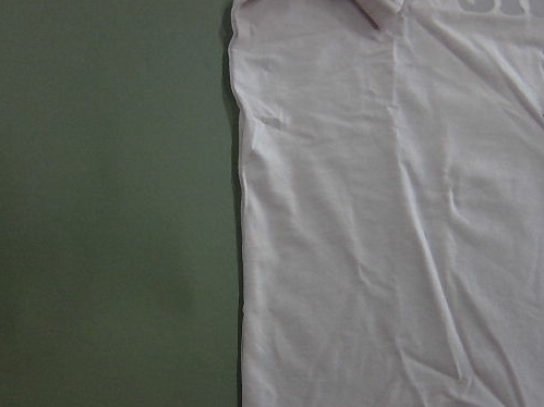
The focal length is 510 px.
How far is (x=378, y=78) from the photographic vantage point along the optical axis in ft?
1.045

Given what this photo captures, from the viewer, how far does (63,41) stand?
11.22 inches

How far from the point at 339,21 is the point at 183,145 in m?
0.125

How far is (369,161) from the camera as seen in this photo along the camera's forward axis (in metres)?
0.309

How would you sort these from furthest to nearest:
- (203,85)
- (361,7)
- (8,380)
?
(361,7), (203,85), (8,380)

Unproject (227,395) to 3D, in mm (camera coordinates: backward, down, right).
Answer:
(-271, 105, -24)

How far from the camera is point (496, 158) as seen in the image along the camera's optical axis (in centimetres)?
32.4

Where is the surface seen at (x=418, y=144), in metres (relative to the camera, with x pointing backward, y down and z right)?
(-0.317, -0.036, 0.089)

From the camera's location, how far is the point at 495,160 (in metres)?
0.324

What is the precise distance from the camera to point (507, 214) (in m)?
0.319

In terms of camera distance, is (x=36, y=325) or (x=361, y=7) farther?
(x=361, y=7)

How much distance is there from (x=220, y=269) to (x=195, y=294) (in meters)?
0.020

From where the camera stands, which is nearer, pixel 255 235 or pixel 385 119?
pixel 255 235

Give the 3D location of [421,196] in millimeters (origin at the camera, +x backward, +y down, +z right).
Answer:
(-311, -4, 90)

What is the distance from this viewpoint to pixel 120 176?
279 mm

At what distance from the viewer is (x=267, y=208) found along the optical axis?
0.292 meters

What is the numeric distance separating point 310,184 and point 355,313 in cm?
7.9

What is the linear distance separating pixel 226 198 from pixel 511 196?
0.178m

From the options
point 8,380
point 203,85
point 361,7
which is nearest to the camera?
point 8,380

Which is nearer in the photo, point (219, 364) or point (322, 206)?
point (219, 364)

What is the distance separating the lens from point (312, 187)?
0.299 metres

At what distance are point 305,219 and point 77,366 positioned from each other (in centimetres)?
14.8

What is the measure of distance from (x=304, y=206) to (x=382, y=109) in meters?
0.078
